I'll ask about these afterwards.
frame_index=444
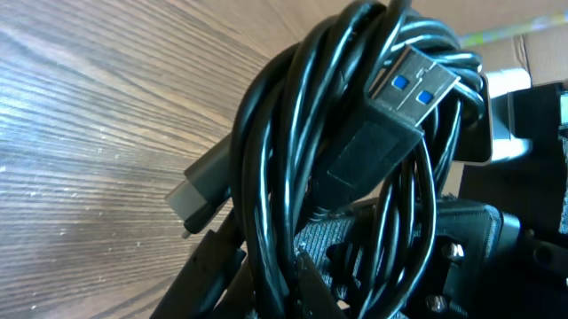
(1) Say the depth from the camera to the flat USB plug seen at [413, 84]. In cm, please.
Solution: 8.5 centimetres
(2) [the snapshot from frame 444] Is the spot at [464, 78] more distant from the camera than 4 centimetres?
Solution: yes
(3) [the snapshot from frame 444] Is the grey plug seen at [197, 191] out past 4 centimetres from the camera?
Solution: yes
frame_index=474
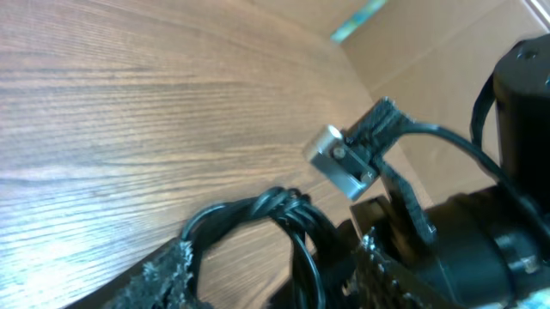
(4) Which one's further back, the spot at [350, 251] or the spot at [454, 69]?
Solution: the spot at [454, 69]
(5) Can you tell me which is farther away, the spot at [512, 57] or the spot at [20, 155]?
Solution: the spot at [20, 155]
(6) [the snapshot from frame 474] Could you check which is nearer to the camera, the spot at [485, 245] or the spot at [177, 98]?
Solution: the spot at [485, 245]
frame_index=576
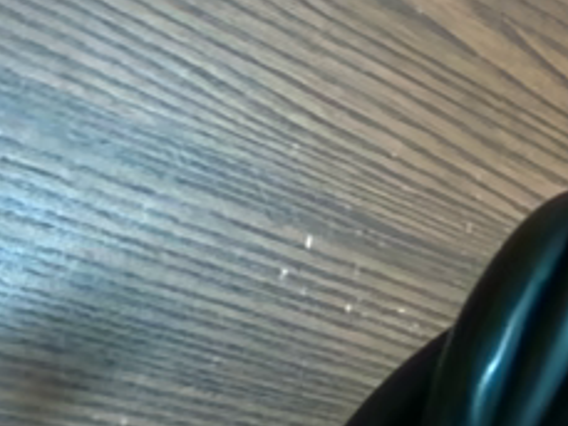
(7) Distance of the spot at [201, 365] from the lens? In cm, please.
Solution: 18.1 centimetres
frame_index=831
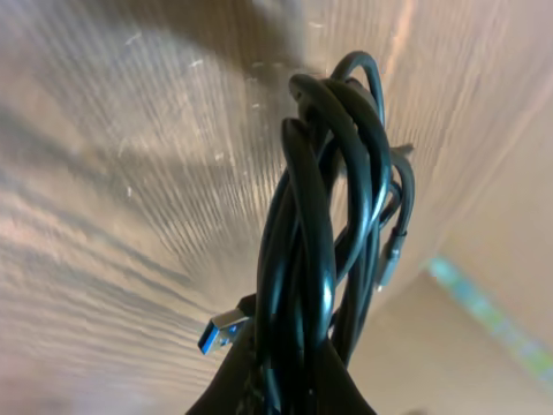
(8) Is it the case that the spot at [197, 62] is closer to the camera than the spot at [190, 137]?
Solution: yes
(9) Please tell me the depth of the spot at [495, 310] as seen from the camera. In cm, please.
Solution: 91.0 centimetres
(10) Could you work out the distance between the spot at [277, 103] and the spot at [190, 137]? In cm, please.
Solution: 4.5 centimetres
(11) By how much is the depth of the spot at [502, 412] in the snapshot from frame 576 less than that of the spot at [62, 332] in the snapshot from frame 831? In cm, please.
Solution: 13.2 centimetres
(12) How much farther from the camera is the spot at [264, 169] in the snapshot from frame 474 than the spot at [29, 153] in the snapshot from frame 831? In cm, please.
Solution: 27.5 centimetres
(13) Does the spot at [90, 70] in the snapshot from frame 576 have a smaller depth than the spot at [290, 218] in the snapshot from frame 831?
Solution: no
